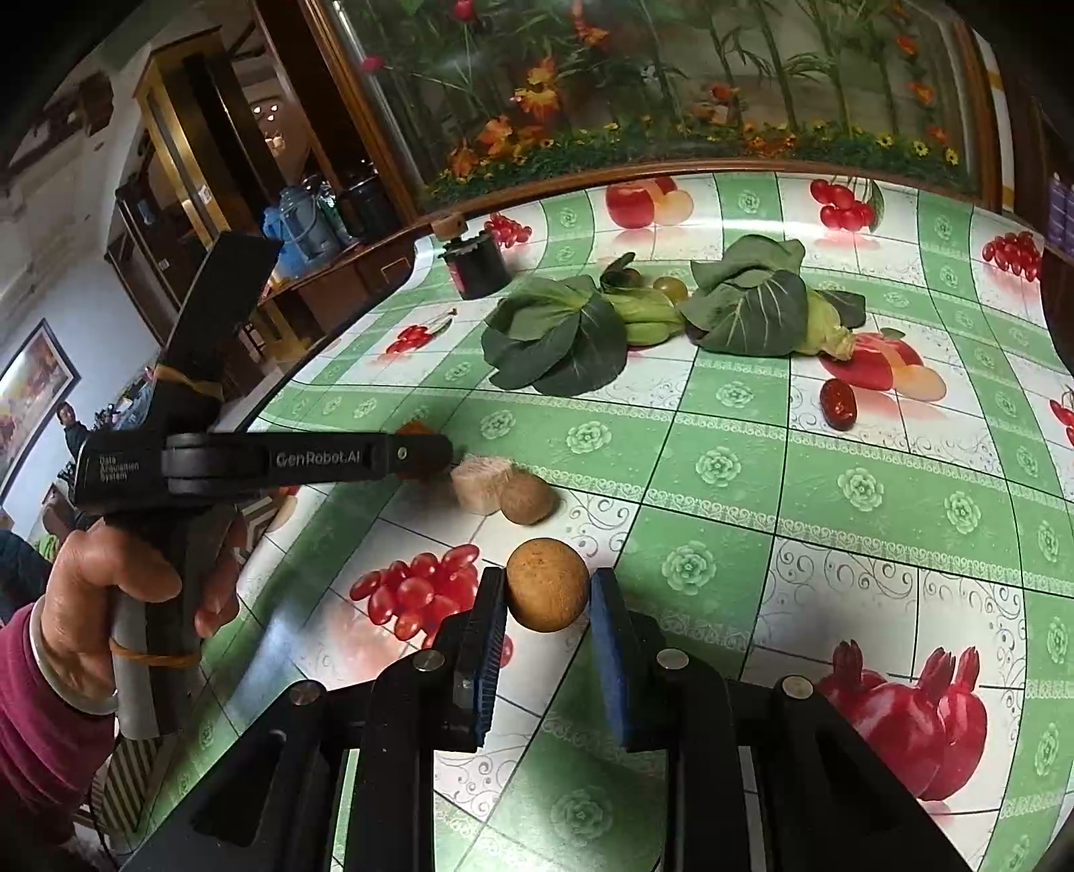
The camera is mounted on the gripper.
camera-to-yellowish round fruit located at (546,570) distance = 113 mm.
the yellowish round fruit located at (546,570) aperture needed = 23 mm.
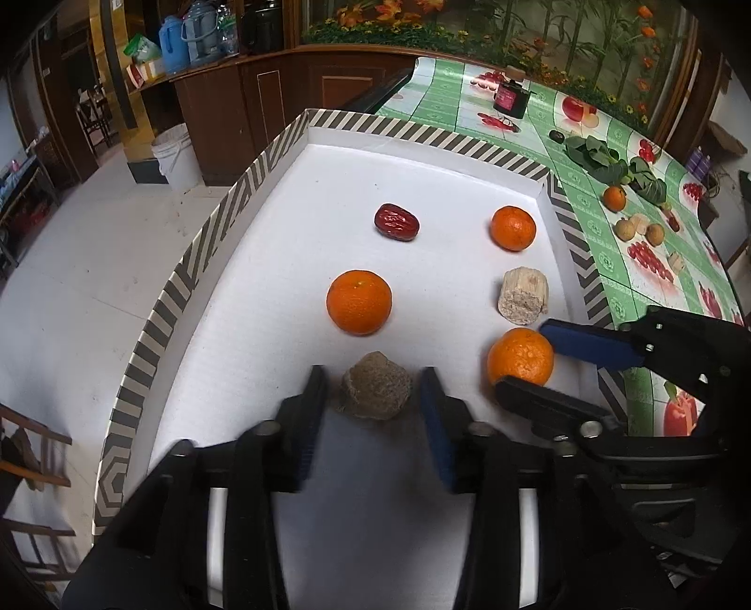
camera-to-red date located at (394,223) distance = 168 mm.
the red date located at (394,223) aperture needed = 19 mm.
